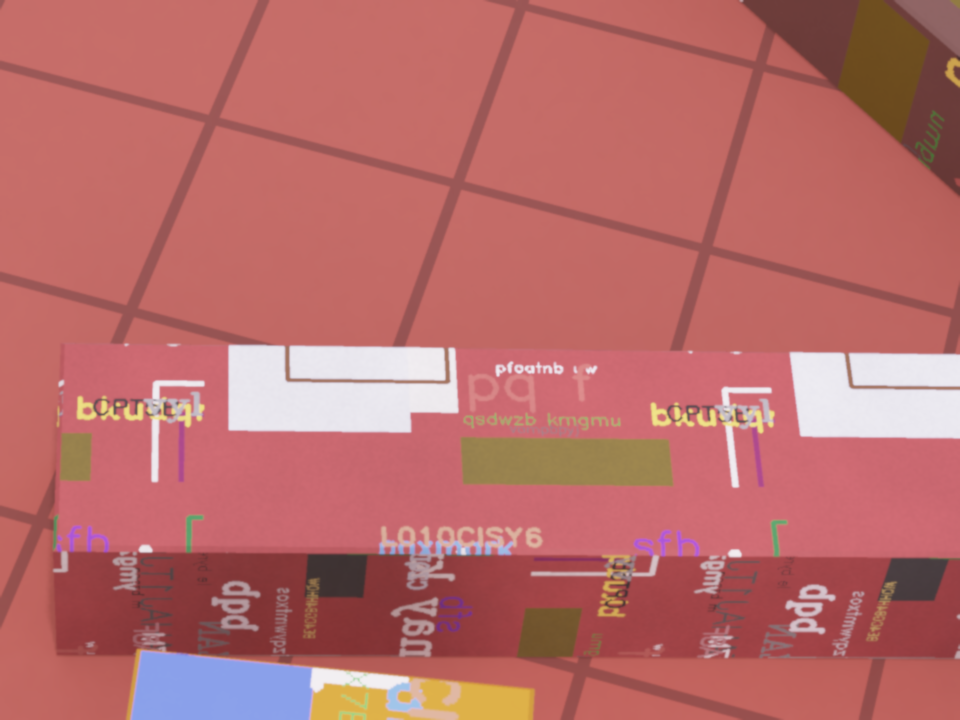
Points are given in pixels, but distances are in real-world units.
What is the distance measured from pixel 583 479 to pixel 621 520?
0.011 m

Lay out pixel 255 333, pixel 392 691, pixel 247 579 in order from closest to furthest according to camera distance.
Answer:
1. pixel 392 691
2. pixel 247 579
3. pixel 255 333

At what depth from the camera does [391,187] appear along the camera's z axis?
67.3cm

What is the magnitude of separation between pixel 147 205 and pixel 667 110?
112mm

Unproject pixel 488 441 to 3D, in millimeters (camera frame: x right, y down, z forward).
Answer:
(2, 15, 593)

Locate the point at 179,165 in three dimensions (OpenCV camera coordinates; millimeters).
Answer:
(-61, -40, 672)

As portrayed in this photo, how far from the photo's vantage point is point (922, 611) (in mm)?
601

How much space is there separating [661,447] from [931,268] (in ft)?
0.338

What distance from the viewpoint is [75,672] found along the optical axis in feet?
1.962

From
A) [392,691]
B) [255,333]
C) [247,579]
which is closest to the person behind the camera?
[392,691]

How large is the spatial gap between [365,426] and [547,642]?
0.173ft

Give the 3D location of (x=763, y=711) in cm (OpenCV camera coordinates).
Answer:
(5.2, 6.4, 60.5)

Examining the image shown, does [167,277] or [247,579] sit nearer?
[247,579]

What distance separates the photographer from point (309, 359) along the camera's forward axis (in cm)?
60.0

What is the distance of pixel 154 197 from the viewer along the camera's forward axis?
2.185ft

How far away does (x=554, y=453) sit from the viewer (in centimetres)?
59.2

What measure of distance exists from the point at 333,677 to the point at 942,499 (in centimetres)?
13.4

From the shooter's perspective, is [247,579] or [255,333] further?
[255,333]

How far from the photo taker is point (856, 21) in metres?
0.682

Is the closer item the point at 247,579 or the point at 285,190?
the point at 247,579

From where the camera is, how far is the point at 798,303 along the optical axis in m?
0.663

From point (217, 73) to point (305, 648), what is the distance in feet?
0.471

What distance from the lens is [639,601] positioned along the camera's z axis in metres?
0.594
